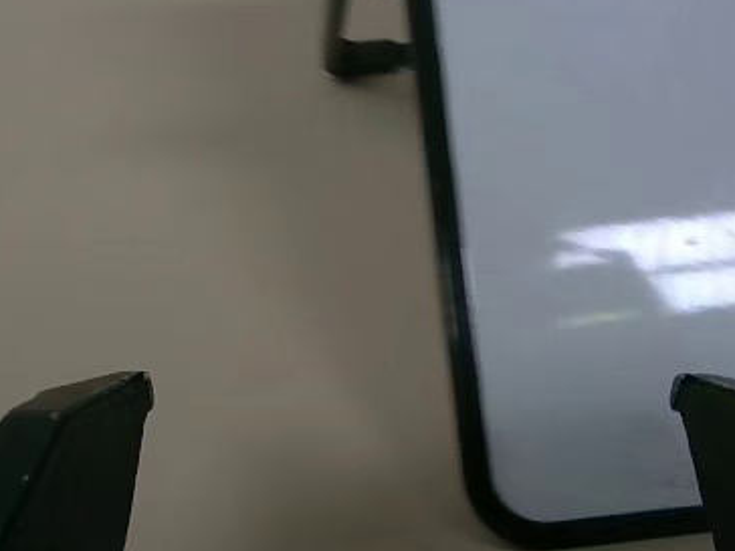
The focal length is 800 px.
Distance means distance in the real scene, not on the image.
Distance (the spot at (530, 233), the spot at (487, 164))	1.4 cm
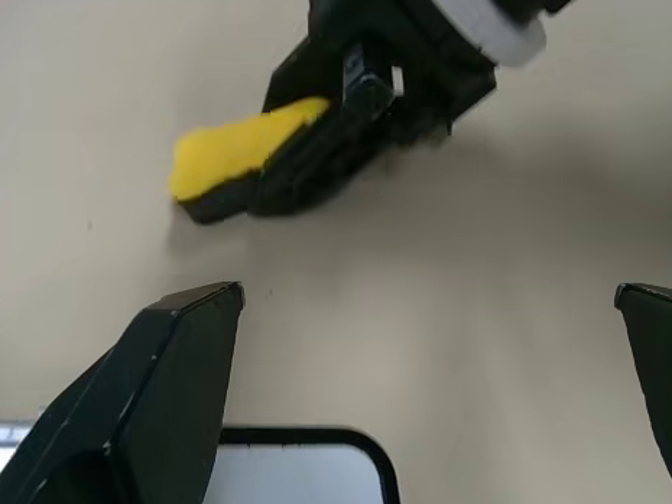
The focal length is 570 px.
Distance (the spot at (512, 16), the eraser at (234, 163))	11.2 cm
